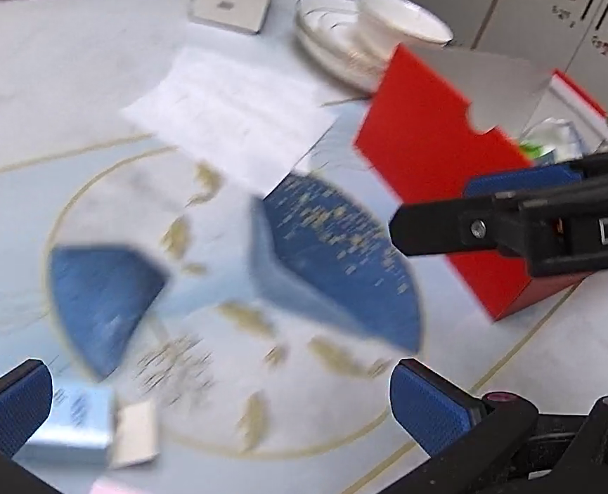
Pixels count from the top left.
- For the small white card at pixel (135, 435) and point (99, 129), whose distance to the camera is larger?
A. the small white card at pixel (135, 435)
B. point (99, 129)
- B.
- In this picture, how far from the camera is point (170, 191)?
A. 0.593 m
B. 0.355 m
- B.
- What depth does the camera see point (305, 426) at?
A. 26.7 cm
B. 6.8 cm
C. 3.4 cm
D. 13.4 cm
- A.
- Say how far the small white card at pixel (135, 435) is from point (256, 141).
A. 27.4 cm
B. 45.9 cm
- A.
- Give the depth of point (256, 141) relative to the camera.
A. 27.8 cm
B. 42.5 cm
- B.
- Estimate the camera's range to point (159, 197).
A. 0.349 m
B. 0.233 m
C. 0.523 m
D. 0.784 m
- A.
